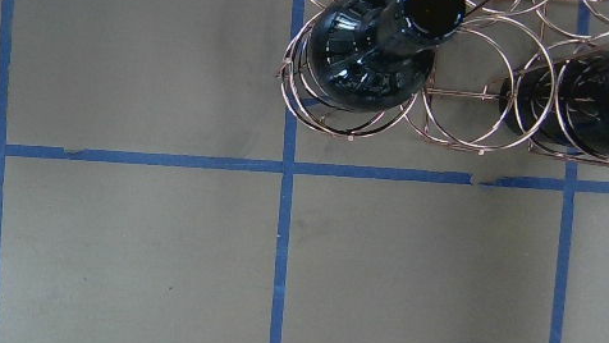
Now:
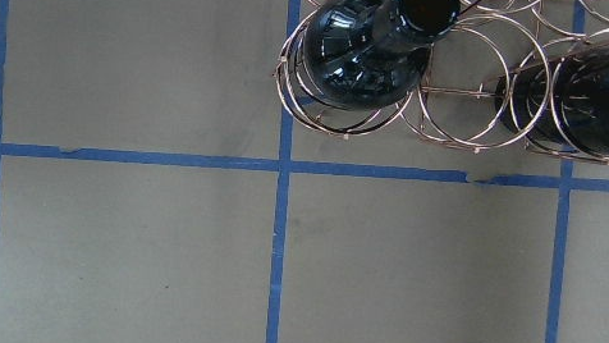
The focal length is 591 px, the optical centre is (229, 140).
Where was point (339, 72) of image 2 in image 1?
[344, 73]
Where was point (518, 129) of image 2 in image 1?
[523, 131]
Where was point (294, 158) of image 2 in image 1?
[298, 159]
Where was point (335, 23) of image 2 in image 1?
[340, 25]
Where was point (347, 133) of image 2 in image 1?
[351, 135]
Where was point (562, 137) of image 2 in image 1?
[567, 139]
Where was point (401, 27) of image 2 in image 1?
[406, 29]
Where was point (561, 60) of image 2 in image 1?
[565, 62]
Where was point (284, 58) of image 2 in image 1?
[289, 59]
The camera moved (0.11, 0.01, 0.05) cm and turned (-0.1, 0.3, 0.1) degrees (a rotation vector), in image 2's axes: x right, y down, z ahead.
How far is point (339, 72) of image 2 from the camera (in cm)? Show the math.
Same point in image 1: (344, 73)
Lens distortion: small
Corrected for the turn = (344, 73) rotated by (0.1, -0.3, -0.1) degrees = (341, 72)
Disparity in x = 341 - 339 = 2 px, too small to triangulate
Estimated depth: about 32.6 cm
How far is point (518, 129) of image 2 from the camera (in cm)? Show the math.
Same point in image 1: (523, 131)
Lens distortion: small
Corrected for the turn = (523, 131) rotated by (0.1, -0.3, -0.1) degrees = (519, 129)
Disparity in x = 519 - 518 = 1 px, too small to triangulate
Estimated depth: about 44.6 cm
